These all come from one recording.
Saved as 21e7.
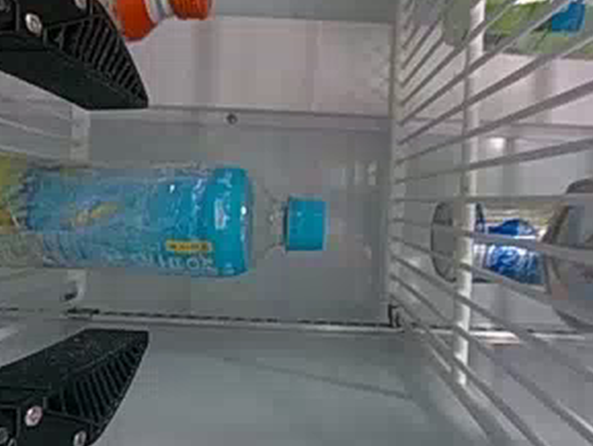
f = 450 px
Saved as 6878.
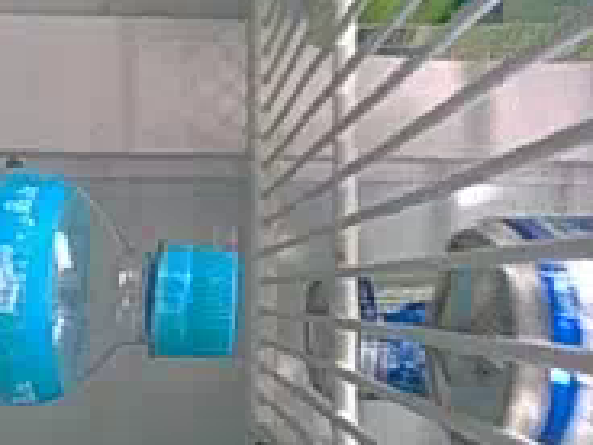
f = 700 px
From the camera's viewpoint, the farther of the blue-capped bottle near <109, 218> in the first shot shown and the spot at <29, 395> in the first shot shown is the blue-capped bottle near <109, 218> in the first shot shown.
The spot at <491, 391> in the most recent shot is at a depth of 14.8cm.
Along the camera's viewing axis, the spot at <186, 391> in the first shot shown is 25.4cm out.
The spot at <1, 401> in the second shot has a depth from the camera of 17.7cm.
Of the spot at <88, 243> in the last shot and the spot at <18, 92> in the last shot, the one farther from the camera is the spot at <18, 92> in the last shot.
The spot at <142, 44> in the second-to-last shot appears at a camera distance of 40.0cm.
